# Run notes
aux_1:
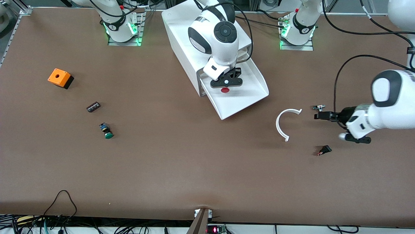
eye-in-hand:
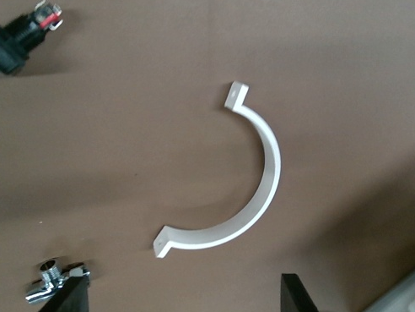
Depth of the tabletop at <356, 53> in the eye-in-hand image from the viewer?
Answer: 35.1 cm
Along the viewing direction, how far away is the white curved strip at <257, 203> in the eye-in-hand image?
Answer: 35.9 cm
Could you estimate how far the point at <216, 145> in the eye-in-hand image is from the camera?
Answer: 33.7 cm
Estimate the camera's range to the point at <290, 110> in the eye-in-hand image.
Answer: 35.0 cm
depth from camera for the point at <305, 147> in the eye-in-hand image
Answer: 37.2 cm
